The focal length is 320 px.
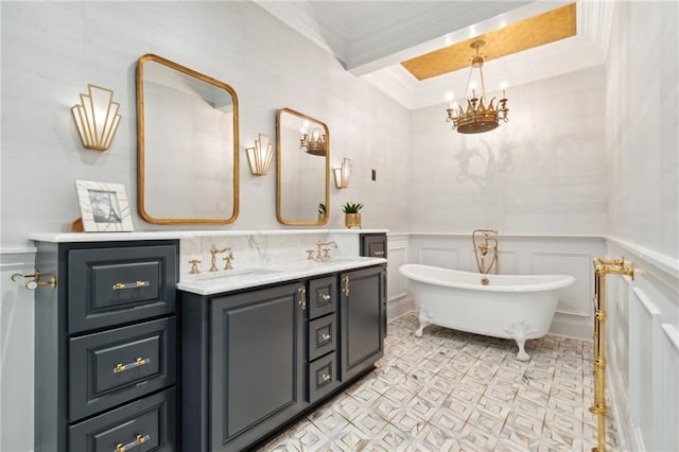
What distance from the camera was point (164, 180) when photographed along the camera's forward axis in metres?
1.85

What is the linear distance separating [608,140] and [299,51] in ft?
9.63

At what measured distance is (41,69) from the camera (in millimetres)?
1449

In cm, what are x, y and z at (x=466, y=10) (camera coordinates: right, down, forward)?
(101, -172, 255)

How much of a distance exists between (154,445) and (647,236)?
7.32 ft

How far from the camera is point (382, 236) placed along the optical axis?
3.20 meters

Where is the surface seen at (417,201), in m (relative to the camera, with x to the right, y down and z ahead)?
(1.09, -0.35, 4.49)

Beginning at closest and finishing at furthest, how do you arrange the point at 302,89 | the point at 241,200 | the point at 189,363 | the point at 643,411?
the point at 643,411 → the point at 189,363 → the point at 241,200 → the point at 302,89

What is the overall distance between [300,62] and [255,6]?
54 centimetres

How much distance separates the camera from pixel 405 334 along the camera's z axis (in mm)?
3533

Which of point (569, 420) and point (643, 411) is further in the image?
point (569, 420)

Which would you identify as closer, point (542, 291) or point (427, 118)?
point (542, 291)

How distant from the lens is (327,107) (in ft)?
10.2

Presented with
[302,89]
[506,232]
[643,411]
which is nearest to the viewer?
[643,411]

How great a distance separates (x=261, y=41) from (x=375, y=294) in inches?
85.0

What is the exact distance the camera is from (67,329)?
4.08ft

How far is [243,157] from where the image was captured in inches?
90.0

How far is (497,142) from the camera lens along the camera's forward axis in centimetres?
390

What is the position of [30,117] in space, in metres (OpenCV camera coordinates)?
(-1.37, -0.48, 1.42)

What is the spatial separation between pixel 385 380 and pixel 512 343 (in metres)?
1.58

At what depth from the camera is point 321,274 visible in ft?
6.90

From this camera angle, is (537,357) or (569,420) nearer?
(569,420)

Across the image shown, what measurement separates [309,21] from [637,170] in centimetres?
263
